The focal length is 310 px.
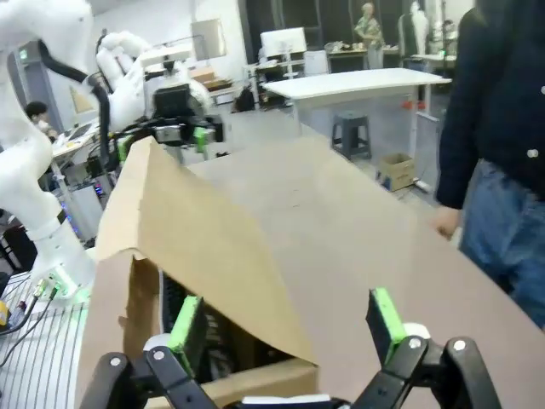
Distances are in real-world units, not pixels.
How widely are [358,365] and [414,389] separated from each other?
0.228 ft

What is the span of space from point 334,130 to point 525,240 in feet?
7.982

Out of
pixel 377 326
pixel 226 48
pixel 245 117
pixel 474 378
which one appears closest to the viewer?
pixel 474 378

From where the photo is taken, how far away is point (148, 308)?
15.66 inches

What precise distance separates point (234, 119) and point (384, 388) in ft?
14.215

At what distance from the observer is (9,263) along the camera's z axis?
6.474ft

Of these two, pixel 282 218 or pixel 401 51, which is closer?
pixel 282 218

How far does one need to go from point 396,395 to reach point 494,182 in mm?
488

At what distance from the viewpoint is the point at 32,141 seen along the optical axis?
0.540 metres

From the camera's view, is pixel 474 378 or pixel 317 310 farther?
pixel 317 310

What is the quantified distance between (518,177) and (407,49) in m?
4.865

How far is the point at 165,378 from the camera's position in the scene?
0.088 m

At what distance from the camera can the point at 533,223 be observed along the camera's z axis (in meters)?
0.340

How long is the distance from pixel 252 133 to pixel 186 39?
2.841 m

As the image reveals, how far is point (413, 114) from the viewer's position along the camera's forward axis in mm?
2072

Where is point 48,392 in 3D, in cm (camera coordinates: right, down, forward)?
(-44.5, 35.9, 41.6)

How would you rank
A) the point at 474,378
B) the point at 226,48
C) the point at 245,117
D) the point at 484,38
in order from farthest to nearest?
the point at 226,48
the point at 245,117
the point at 484,38
the point at 474,378

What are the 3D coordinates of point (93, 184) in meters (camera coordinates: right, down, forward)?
(-1.355, -0.205, 2.048)

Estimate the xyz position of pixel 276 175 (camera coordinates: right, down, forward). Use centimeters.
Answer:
(0.9, -8.6, 72.2)

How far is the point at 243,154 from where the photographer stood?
2.838ft

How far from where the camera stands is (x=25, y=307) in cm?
61.0

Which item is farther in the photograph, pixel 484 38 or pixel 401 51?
pixel 401 51

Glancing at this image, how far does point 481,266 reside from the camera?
18.74 inches
